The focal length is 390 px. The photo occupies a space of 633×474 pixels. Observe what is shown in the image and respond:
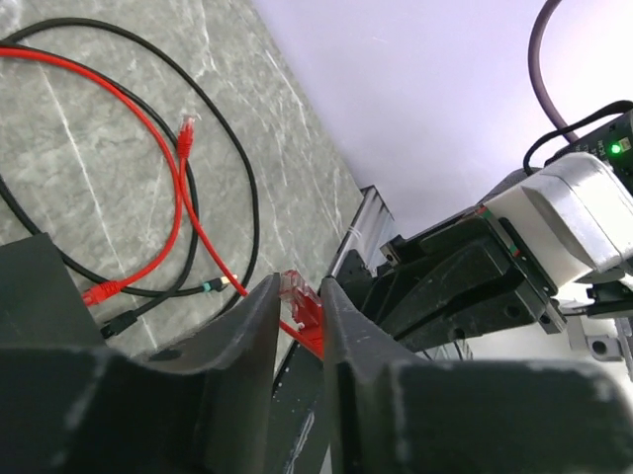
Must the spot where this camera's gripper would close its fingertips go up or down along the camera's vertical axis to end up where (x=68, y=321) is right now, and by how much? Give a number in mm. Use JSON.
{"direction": "down", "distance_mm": 40}

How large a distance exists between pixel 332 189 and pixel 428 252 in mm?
445

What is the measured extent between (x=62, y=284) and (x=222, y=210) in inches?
7.83

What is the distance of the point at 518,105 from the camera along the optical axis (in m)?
0.606

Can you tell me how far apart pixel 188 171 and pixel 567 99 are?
0.553m

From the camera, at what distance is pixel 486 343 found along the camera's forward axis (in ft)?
3.214

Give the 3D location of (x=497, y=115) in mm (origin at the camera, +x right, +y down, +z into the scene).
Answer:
(298, -203, 626)

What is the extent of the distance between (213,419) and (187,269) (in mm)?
340

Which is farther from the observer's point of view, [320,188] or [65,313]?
[320,188]

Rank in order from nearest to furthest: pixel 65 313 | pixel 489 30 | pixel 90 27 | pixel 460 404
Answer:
pixel 460 404
pixel 65 313
pixel 90 27
pixel 489 30

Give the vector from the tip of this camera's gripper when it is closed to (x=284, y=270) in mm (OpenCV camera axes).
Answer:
(-34, 22, 360)

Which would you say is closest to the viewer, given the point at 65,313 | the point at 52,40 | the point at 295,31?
the point at 65,313

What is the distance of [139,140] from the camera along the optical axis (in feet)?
1.252

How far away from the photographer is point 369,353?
0.077 meters

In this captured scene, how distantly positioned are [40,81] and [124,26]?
125 mm

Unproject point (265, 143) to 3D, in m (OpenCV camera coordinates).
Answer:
(-0.069, -0.134, 0.542)

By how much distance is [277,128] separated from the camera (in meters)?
0.576

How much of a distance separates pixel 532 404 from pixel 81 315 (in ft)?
1.025

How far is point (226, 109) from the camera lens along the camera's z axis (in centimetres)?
49.6

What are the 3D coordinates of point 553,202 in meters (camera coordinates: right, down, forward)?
(0.102, -0.016, 0.165)

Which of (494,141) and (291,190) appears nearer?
(291,190)

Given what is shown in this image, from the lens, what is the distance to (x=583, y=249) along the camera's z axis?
6.46 inches

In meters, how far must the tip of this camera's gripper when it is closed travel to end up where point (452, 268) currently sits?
0.094

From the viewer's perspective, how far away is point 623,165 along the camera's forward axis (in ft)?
0.654

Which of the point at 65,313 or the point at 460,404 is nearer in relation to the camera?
the point at 460,404

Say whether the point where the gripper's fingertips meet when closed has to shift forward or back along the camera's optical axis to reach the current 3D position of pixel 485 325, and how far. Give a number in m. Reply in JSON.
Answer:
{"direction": "forward", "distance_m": 0.058}

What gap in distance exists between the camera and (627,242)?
0.156 m
